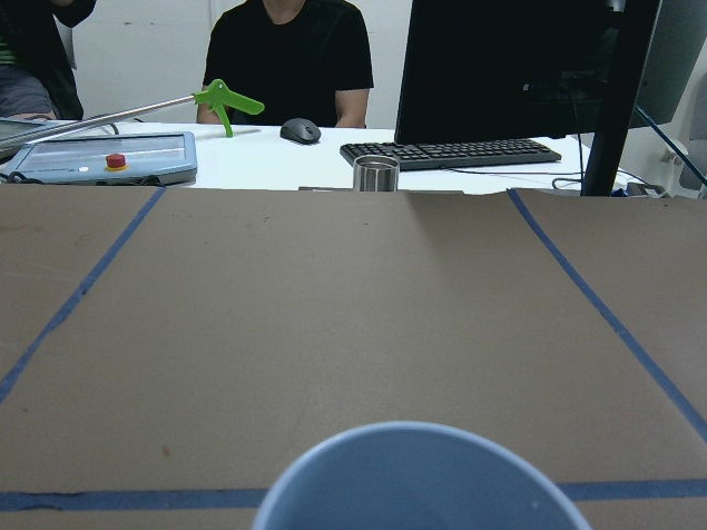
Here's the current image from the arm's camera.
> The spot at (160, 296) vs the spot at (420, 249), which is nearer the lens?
The spot at (160, 296).
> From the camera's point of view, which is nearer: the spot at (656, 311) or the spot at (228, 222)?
The spot at (656, 311).
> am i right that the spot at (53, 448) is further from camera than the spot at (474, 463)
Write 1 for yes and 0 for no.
1
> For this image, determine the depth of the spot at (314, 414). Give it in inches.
11.4 in.
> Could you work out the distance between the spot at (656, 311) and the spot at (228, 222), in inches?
15.1 in.
